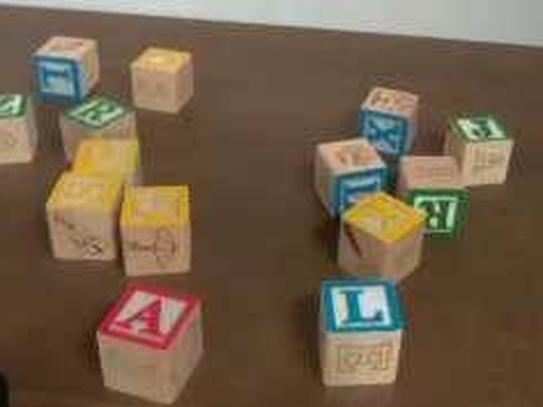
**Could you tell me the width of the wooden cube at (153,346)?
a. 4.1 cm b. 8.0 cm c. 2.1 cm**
a

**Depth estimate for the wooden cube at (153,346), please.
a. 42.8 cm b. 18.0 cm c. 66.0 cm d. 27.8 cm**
d

